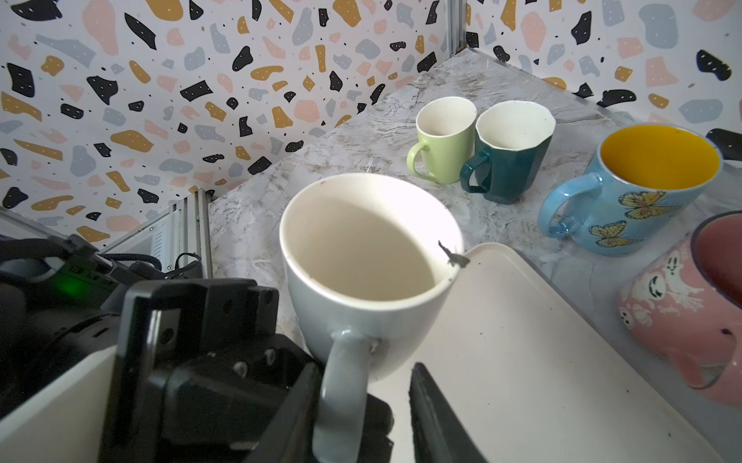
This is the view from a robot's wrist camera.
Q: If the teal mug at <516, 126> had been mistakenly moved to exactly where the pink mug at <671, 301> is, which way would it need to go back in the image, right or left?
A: left
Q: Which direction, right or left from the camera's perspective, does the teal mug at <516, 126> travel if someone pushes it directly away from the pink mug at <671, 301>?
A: left
